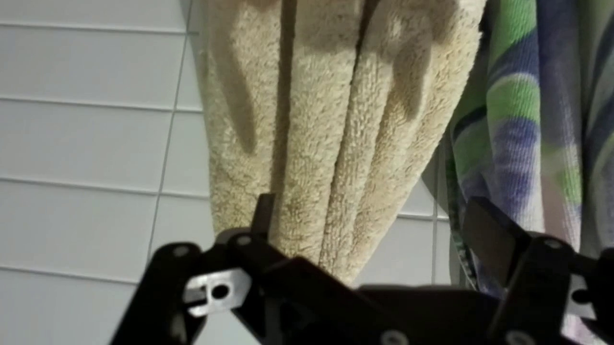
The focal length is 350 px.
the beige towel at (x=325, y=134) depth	6.8 in
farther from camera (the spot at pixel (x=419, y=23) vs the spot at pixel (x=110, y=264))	the spot at pixel (x=110, y=264)
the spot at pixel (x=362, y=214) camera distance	8.2 in
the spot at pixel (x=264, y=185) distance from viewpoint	7.2 in
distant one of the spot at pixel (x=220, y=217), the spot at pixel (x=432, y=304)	the spot at pixel (x=220, y=217)
